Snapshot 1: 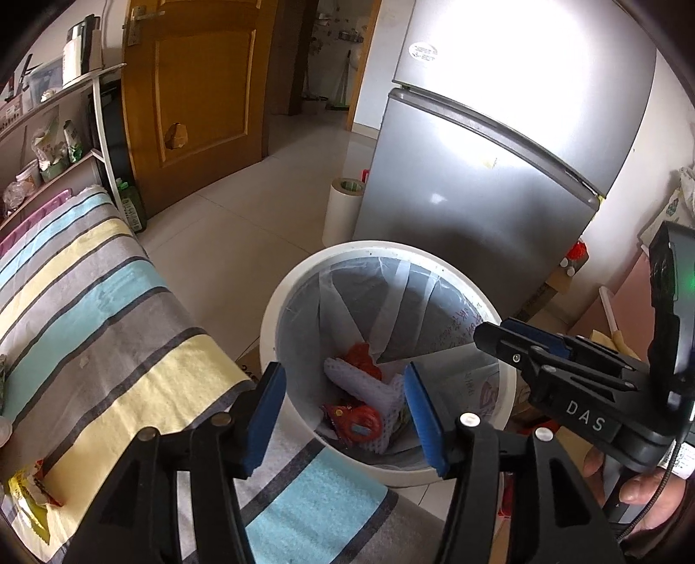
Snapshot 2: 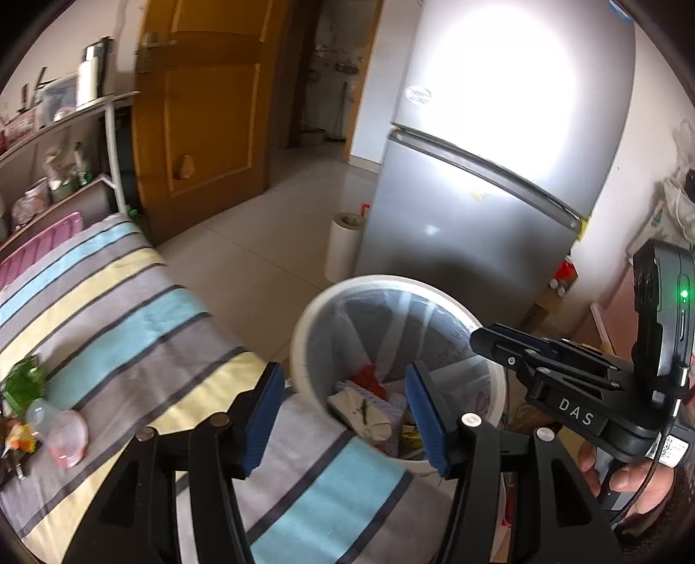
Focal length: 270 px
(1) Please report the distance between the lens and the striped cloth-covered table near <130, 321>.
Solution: 182 millimetres.
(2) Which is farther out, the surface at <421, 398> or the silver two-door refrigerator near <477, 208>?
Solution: The silver two-door refrigerator near <477, 208>.
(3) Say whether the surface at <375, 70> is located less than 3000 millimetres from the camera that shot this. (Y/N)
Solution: Y.
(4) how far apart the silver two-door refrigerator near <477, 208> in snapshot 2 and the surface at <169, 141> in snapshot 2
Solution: 1142 millimetres.
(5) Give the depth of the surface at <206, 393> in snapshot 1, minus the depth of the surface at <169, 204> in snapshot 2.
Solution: -834 millimetres.
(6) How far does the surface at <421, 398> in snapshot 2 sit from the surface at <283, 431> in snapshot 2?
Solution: 103 millimetres.
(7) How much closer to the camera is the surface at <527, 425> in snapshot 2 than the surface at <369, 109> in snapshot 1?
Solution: 1242 millimetres.
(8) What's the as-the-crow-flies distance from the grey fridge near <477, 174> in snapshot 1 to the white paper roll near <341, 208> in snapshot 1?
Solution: 478 millimetres.
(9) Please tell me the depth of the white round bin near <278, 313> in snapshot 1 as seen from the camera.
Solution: 213 millimetres.
